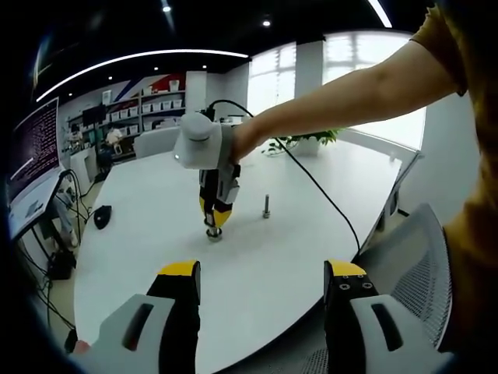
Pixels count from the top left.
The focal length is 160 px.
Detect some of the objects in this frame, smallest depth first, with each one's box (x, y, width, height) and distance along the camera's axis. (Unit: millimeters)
1. metal bolt: [263, 194, 7, 25], 409 mm
2. green potted plant: [262, 129, 78, 27], 951 mm
3. white storage bin: [170, 79, 10, 13], 4262 mm

